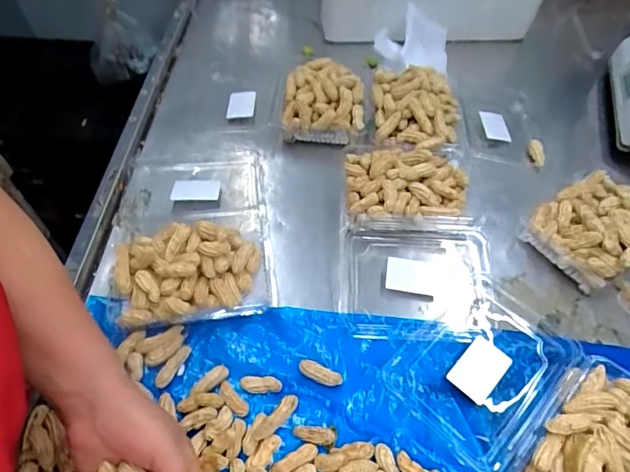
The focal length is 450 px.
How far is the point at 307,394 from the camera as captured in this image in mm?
440

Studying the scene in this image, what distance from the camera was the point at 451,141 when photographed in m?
0.604

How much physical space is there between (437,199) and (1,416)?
1.527 feet

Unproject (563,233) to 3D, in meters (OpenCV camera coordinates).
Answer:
(0.285, -0.003, 0.519)

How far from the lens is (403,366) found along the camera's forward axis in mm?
452

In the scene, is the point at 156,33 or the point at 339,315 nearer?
the point at 339,315

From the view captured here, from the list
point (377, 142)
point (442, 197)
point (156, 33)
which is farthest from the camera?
point (156, 33)

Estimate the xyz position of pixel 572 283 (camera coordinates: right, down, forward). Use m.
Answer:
(0.302, 0.055, 0.529)

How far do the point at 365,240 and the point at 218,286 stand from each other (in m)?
0.177

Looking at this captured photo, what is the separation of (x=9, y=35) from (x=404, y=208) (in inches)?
47.17

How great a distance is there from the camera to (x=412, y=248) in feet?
1.763

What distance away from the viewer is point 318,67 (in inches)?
27.46

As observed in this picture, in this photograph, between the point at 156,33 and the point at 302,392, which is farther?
the point at 156,33

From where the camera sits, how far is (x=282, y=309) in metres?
0.485

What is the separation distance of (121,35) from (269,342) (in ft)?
3.039

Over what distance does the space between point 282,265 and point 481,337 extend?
0.754 feet

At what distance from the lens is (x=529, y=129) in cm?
69.6

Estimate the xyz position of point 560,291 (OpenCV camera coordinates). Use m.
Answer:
(0.282, 0.064, 0.518)

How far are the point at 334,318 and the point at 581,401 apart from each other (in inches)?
9.30

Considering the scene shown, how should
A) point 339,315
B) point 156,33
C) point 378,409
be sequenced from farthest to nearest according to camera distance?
point 156,33 > point 339,315 > point 378,409

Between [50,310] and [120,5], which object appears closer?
[50,310]

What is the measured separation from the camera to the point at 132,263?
476 mm

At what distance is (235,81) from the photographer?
76.0cm
